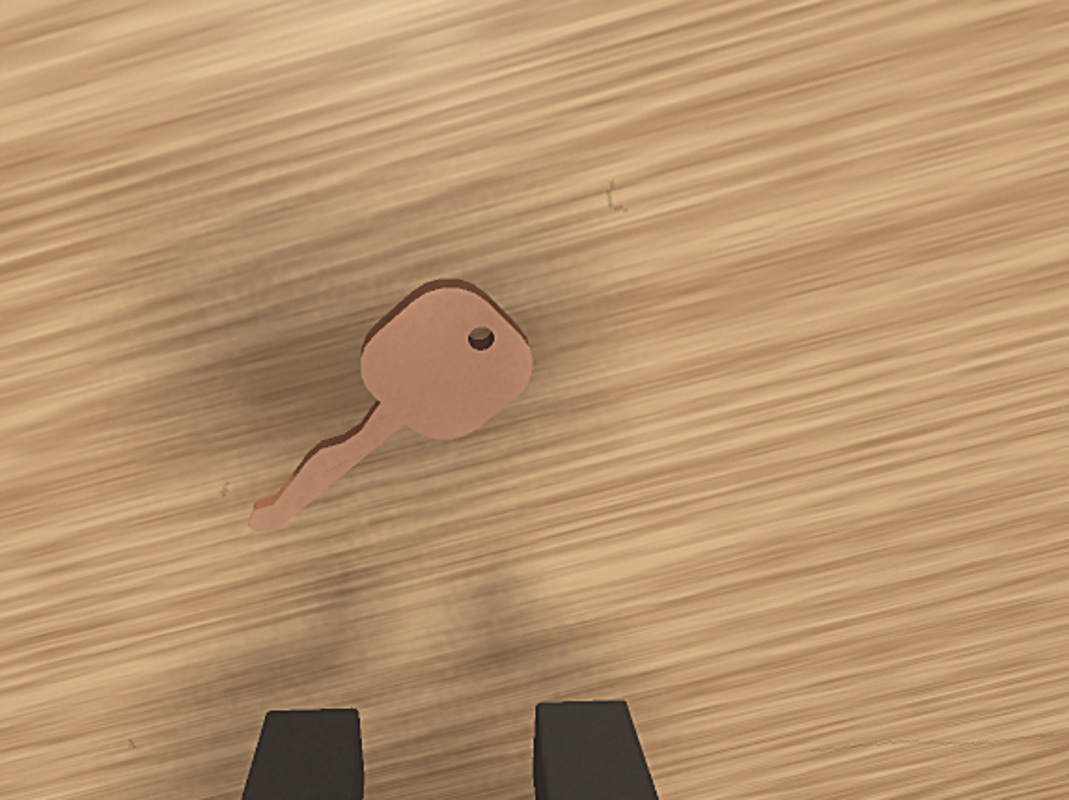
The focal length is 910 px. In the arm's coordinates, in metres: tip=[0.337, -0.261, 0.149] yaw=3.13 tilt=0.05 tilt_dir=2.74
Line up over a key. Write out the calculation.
Key: at (416, 385)
Going straight down, the gripper lands at: (423, 426)
Offset right in the picture ≈ 0.000 m
Offset up in the picture ≈ 0.010 m
Picture right, in the arm's axes = (cos(yaw), sin(yaw)) = (cos(3.13), sin(3.13)) = (-1.000, 0.012)
Picture up, in the arm's axes = (-sin(yaw), cos(yaw)) = (-0.012, -1.000)
Move = offset right × picture right + offset up × picture up = 0.000 × (-1.000, 0.012) + 0.010 × (-0.012, -1.000) = (0.000, -0.010) m
New position = tip + move = (0.337, -0.261) + (0.000, -0.010) = (0.337, -0.271) m
Distance to move = √(0.000² + (-0.010)²) = 0.010 m
Lined up before moving (within 0.02 m)? 0.010 < 0.02, so yes
